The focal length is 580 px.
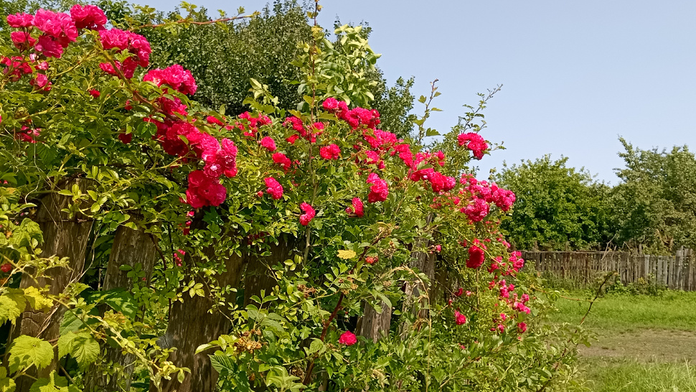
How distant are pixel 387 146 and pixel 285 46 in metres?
14.6

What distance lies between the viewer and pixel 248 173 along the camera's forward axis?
1810 mm

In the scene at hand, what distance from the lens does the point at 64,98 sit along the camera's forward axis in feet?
5.67

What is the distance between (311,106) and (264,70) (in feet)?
47.1

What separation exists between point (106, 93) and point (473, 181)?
2.13 meters

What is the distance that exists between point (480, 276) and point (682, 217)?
21.3 meters

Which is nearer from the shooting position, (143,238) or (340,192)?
(143,238)

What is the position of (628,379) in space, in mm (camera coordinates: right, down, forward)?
(2421, 1584, 4957)

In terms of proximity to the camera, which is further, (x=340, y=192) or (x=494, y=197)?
(x=494, y=197)

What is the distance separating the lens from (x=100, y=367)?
151 centimetres

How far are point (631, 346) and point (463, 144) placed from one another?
20.2 feet

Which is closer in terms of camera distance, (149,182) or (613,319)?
(149,182)

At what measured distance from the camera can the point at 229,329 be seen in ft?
6.08

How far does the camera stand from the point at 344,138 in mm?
2401

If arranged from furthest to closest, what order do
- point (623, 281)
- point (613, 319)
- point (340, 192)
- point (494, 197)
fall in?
point (623, 281), point (613, 319), point (494, 197), point (340, 192)

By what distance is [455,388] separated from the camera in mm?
2377

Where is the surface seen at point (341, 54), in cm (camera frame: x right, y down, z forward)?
(-3, -73, 301)

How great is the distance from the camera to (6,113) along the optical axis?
150 centimetres

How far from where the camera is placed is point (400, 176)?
219 centimetres

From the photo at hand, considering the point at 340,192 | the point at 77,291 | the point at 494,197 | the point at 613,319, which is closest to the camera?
the point at 77,291

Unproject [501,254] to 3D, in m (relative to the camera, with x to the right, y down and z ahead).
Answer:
(0.87, 0.33, 3.29)

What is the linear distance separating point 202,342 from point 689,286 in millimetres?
16119

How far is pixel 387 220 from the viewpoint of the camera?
2135mm
